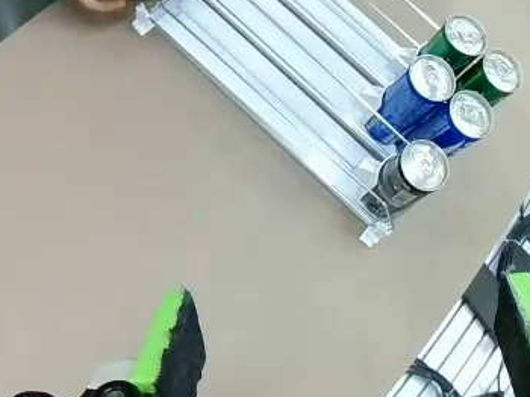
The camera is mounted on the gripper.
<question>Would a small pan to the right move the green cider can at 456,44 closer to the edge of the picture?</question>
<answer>no</answer>
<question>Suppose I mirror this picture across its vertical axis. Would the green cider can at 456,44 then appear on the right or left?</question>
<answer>left</answer>
